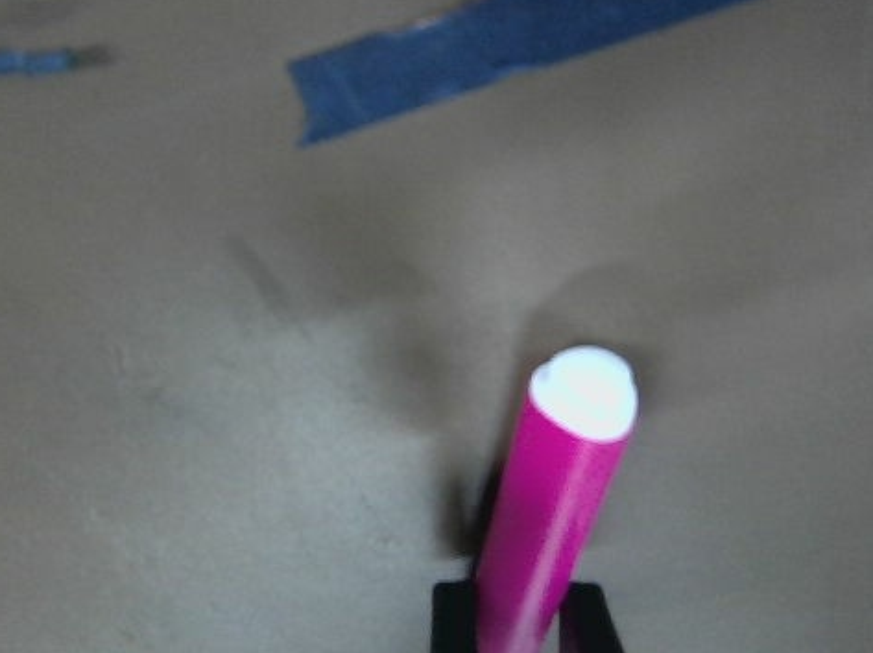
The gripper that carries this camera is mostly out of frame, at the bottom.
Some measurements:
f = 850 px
The camera is separated from the pink pen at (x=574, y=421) by 0.120 m.
The horizontal and vertical correction to target the pink pen is 0.005 m right and 0.050 m up.
